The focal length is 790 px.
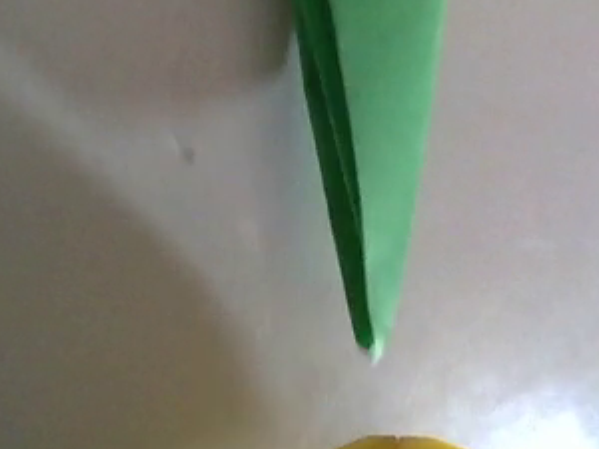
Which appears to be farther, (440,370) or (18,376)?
(440,370)

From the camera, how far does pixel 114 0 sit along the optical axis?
0.208ft

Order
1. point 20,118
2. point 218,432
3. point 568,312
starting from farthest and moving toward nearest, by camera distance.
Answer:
point 568,312 > point 218,432 > point 20,118

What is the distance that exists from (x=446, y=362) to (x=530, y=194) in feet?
0.079

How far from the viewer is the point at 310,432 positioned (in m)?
0.092

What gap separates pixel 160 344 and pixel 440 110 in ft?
0.126

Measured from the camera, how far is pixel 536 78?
0.304 feet

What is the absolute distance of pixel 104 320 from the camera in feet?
0.240

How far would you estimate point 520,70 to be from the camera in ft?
0.297

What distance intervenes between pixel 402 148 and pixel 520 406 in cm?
5.4

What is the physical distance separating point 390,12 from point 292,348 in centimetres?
3.7

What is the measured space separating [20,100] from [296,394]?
4.4cm

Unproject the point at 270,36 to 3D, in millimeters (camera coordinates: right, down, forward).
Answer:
(-3, -17, 72)

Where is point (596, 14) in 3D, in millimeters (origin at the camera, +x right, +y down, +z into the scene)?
(37, -26, 95)

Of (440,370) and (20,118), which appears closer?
(20,118)

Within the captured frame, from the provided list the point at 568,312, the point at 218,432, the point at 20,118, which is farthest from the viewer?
the point at 568,312

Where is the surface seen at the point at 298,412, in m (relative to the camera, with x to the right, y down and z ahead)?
(0.000, 0.021, 0.090)

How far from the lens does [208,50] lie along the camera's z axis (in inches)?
2.73

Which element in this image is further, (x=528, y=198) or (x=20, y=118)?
(x=528, y=198)

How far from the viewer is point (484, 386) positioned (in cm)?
10.7

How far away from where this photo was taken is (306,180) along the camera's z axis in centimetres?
8.0

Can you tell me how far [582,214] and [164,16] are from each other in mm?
67

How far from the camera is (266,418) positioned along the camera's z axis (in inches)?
3.44
